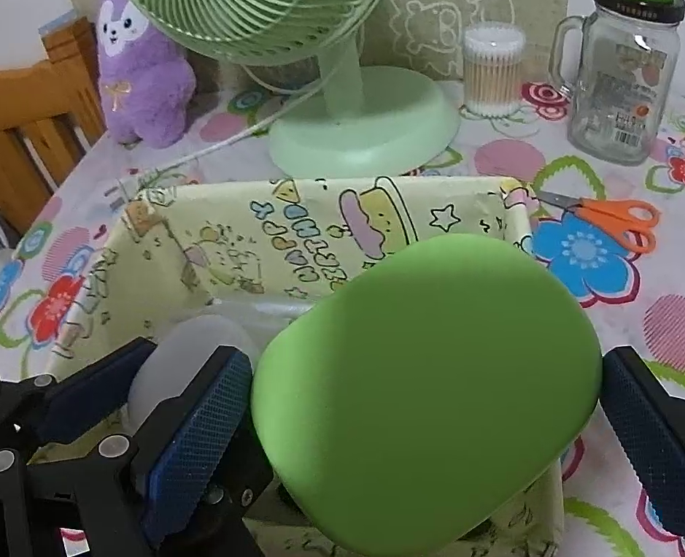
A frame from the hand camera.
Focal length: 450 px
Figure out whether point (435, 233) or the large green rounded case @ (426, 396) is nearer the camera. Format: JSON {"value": "large green rounded case @ (426, 396)"}
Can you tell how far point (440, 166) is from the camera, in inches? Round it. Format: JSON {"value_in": 13}
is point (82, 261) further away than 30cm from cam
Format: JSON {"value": true}
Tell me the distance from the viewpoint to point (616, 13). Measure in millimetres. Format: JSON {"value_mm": 222}
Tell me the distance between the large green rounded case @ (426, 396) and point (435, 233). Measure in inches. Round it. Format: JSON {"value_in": 4}
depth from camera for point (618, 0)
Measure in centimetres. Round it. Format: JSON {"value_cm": 21}
